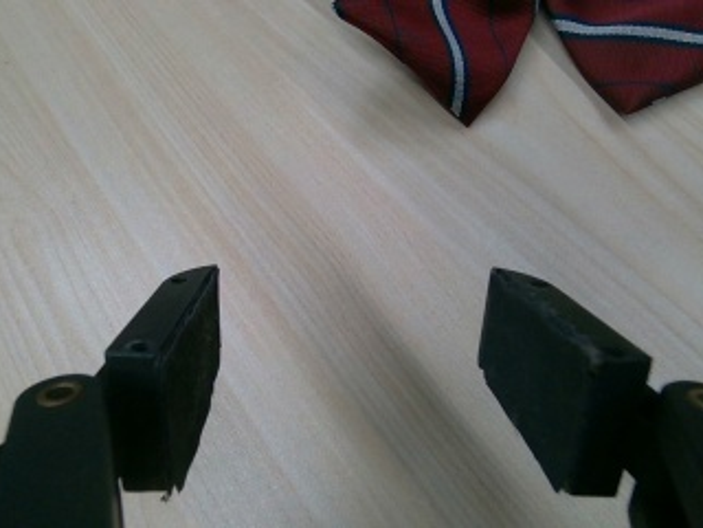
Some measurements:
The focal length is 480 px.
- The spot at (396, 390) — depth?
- That's 14.9 centimetres.
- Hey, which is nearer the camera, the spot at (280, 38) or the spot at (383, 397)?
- Pretty sure it's the spot at (383, 397).
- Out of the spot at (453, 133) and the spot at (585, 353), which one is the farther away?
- That's the spot at (453, 133).
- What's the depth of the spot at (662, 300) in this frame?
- That's 15.1 centimetres.
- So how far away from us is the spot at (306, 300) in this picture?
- Its depth is about 15.8 centimetres.
